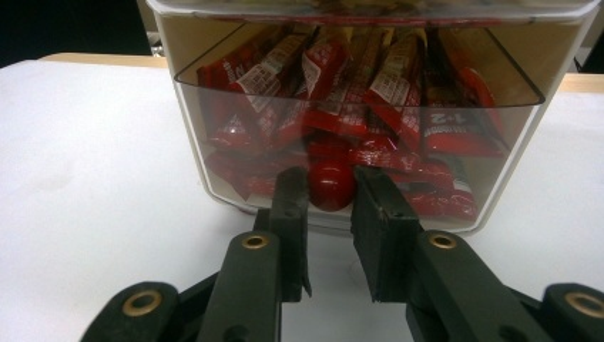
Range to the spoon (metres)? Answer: No spoon in view
